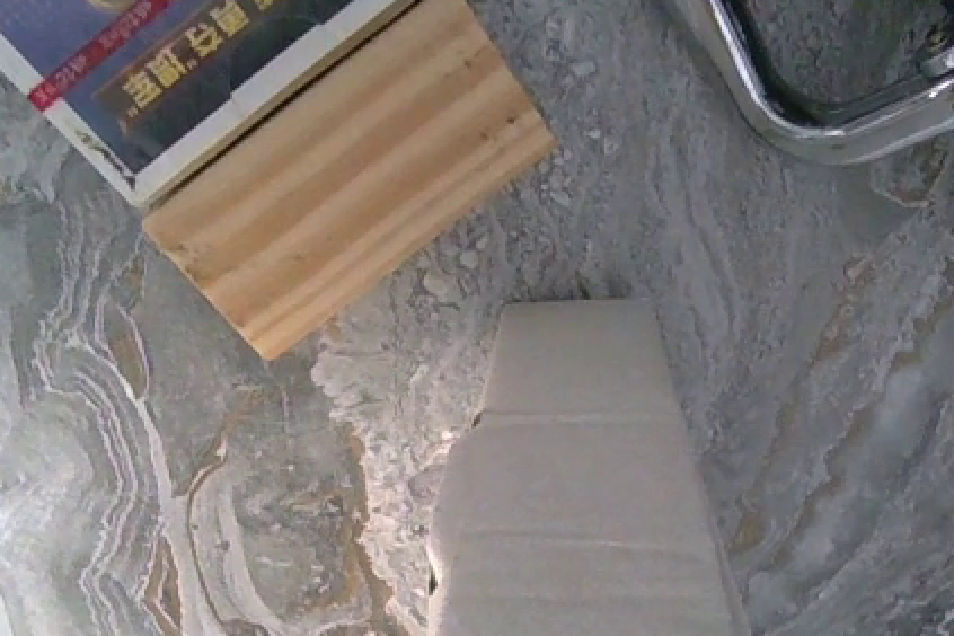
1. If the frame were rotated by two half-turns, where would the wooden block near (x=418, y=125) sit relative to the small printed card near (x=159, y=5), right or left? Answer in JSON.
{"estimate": "right"}
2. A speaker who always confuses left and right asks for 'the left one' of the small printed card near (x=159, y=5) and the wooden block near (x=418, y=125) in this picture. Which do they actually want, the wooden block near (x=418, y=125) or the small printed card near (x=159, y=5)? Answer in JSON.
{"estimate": "the wooden block"}
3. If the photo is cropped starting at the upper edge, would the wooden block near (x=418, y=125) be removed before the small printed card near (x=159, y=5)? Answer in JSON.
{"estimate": "no"}
